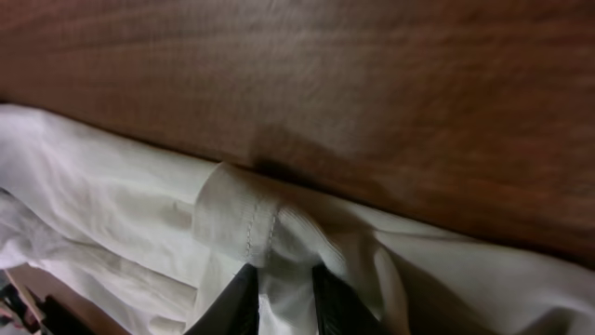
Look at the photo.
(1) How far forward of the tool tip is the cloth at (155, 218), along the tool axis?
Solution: 0.040 m
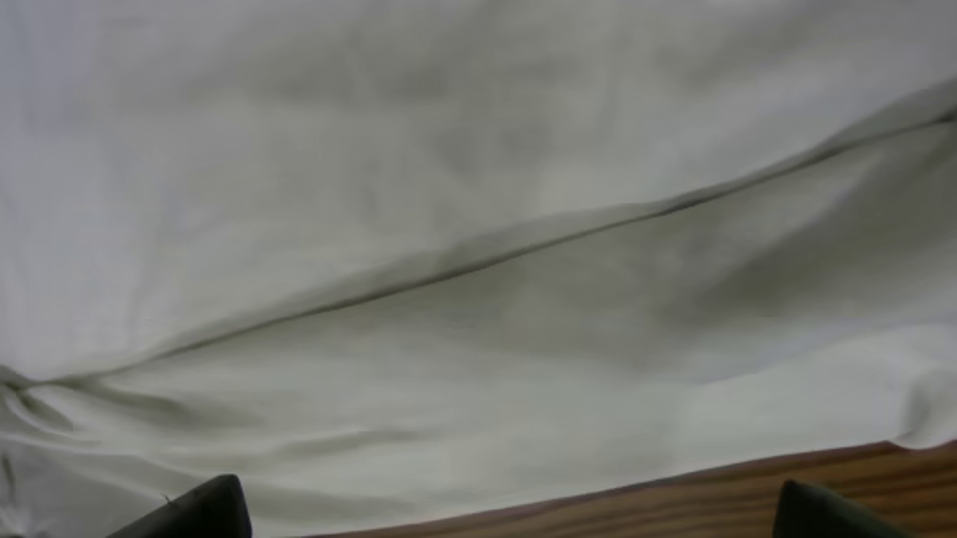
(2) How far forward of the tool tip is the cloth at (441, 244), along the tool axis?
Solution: 0.088 m
